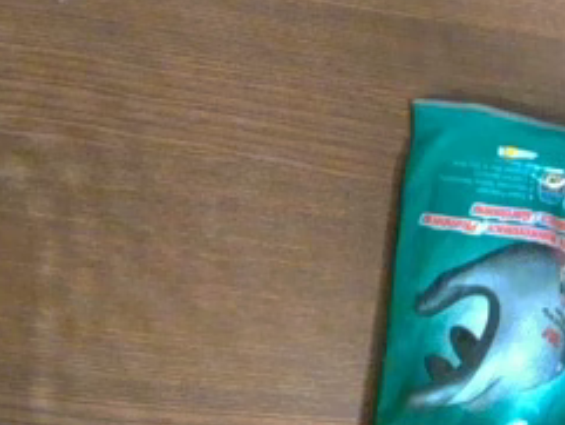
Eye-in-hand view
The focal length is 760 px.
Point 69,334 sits 42 cm from the camera.
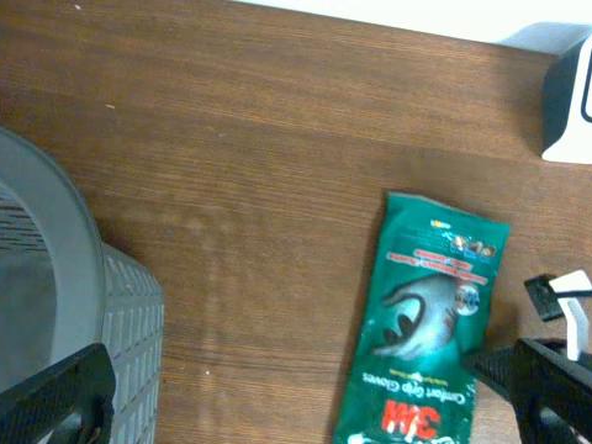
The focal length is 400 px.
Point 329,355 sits 43 cm from the camera.
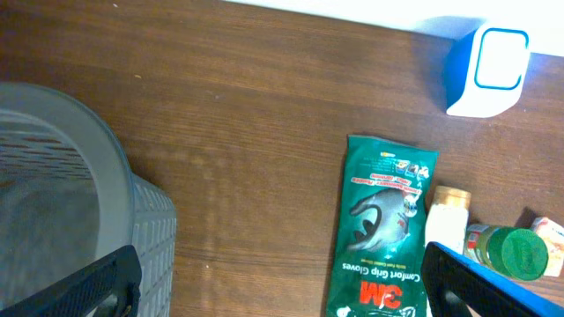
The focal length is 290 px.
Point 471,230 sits 43 cm from the camera.
